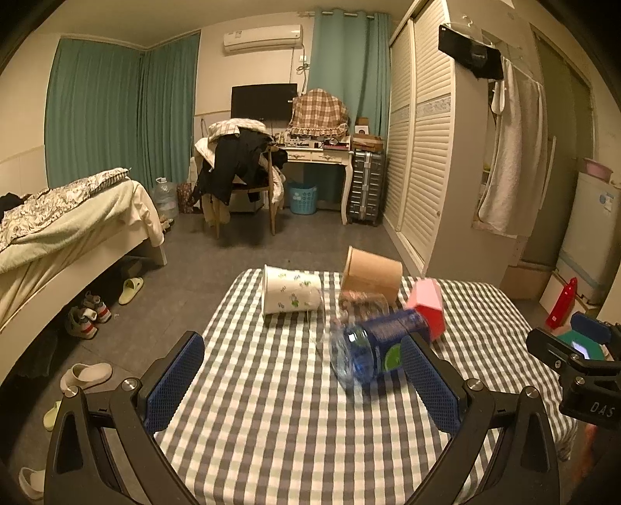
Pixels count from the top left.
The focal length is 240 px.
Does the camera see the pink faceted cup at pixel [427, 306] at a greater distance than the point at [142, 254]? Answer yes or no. No.
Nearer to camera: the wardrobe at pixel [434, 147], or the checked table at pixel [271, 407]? checked table
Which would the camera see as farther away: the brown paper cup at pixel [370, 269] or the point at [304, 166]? point at [304, 166]
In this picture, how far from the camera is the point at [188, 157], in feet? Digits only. 9
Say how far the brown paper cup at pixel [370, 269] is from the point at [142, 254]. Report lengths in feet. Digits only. 5
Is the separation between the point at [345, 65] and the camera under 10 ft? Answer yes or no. Yes.
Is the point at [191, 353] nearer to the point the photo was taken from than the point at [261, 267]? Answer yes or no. Yes.
